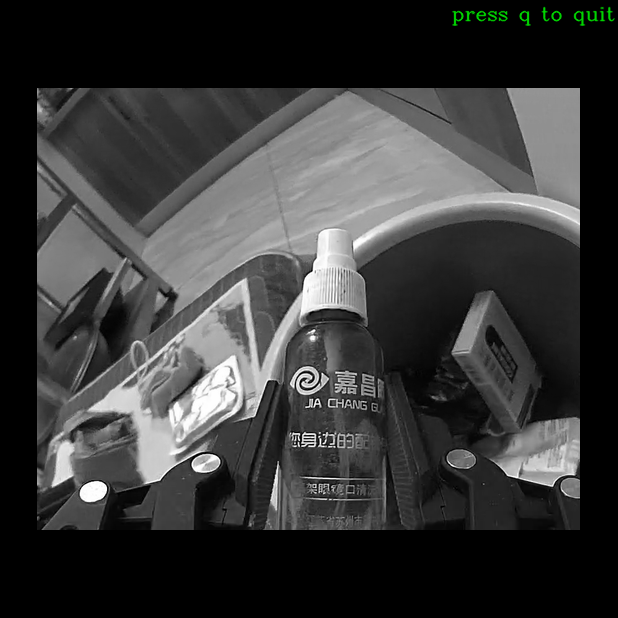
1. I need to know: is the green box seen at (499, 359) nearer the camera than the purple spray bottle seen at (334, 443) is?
No.
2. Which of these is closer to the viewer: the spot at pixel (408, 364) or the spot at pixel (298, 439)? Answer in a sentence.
Between the spot at pixel (408, 364) and the spot at pixel (298, 439), the one more in the foreground is the spot at pixel (298, 439).
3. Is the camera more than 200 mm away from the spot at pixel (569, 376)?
Yes.
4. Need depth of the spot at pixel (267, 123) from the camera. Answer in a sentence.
From where the picture was taken, the spot at pixel (267, 123) is about 1531 mm away.
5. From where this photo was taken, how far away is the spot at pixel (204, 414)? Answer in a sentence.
As far as I can tell, the spot at pixel (204, 414) is 317 mm from the camera.
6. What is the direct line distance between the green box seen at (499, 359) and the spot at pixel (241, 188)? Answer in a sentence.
The distance separating the green box seen at (499, 359) and the spot at pixel (241, 188) is roughly 1268 mm.
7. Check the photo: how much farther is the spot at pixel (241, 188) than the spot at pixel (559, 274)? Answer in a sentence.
The depth gap between the spot at pixel (559, 274) and the farther spot at pixel (241, 188) is 1157 mm.
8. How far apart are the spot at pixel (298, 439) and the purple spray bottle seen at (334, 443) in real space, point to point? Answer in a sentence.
Taking depth into account, the spot at pixel (298, 439) and the purple spray bottle seen at (334, 443) are 10 mm apart.
